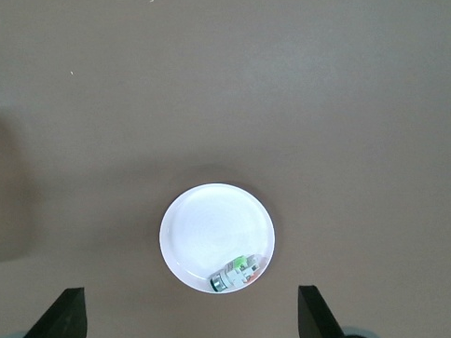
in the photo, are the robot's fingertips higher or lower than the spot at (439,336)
Higher

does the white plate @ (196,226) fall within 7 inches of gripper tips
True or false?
False

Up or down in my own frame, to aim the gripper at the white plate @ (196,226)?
Down

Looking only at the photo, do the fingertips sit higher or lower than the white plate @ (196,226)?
Lower

